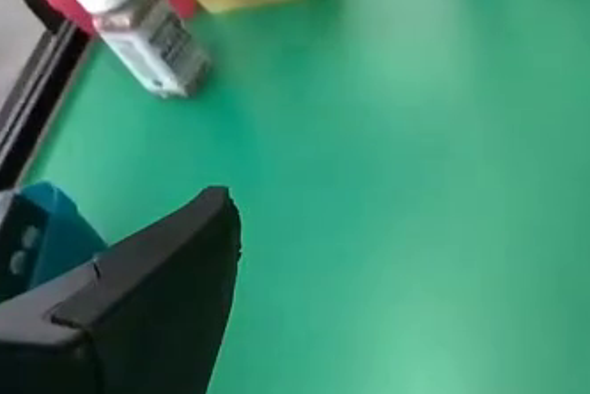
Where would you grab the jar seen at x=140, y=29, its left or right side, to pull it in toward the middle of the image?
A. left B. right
B
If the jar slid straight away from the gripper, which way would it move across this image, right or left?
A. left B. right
A
